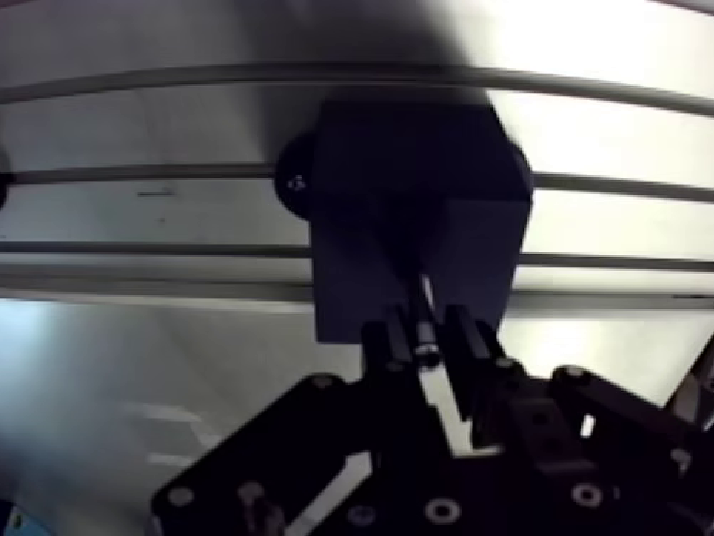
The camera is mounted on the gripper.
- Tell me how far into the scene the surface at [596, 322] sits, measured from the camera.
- 30.3 cm.
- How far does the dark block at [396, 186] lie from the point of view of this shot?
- 18.0 cm.
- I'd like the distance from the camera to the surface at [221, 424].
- 39.1 cm.
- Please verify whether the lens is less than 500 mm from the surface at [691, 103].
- Yes.
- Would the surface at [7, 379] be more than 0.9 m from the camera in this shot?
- No.
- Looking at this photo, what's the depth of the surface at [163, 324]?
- 31.6 cm.
